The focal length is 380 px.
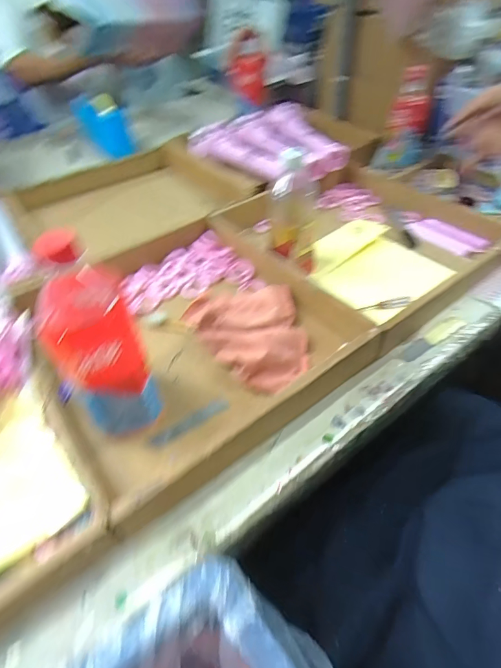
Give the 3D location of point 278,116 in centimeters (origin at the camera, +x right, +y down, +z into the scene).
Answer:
(6.7, -51.8, 91.2)

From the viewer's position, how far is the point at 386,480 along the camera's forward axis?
1.673 ft

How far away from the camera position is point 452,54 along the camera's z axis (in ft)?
2.330

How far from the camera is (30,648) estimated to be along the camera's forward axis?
0.298 meters

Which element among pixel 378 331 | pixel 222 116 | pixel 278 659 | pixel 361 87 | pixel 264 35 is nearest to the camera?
pixel 278 659

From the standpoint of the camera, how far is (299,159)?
73.0 centimetres

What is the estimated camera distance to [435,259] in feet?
2.067

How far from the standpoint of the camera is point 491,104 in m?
0.352

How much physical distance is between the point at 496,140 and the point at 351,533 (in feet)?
1.540

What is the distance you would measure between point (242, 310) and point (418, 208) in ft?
1.387

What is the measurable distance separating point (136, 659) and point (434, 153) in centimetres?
90.9

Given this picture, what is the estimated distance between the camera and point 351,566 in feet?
1.562

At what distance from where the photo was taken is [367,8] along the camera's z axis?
78.2cm

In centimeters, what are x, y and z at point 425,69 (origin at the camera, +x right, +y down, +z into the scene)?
(32.0, -48.3, 70.0)

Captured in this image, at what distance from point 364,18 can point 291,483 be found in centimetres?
95.3

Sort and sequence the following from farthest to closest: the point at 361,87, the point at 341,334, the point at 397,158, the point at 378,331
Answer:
the point at 361,87 > the point at 397,158 > the point at 341,334 > the point at 378,331

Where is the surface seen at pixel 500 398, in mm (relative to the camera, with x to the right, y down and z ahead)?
(638, 165, 981)

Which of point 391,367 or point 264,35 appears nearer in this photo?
point 391,367

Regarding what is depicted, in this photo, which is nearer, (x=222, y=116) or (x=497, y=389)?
(x=497, y=389)

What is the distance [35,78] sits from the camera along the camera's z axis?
43.34 inches

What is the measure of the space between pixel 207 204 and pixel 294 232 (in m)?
0.343

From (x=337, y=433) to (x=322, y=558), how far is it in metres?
0.187
